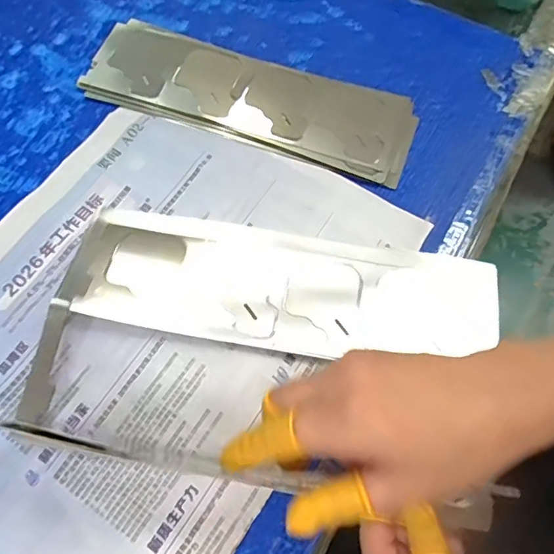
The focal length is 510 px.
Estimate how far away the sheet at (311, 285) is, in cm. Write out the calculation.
Endpoints: (86, 263), (500, 323)
Physical span: about 30.0 cm
Apparent span = sqrt((500 - 86)^2 + (323 - 263)^2) = 418 px
Distance from the camera = focal length * physical span / apparent span = 510 * 30.0 / 418 = 36.6 cm
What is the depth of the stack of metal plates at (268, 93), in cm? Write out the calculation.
Endpoints: (98, 50), (411, 145)
Physical span: about 27.6 cm
Apparent span = sqrt((411 - 98)^2 + (145 - 50)^2) = 327 px
Distance from the camera = focal length * physical span / apparent span = 510 * 27.6 / 327 = 43.0 cm
